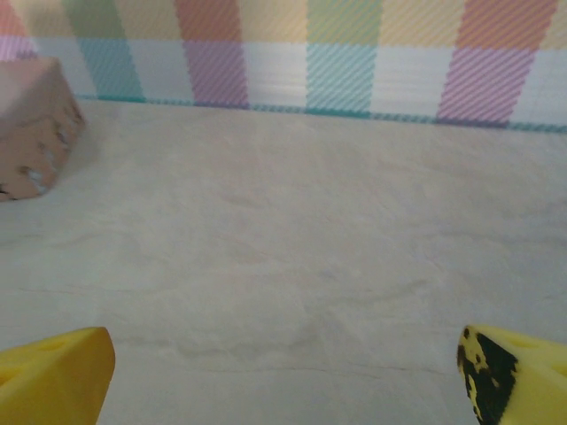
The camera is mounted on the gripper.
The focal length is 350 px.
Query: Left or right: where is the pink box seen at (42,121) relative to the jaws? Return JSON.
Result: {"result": "left"}
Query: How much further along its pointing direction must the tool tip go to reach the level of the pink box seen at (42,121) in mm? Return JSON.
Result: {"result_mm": 306}
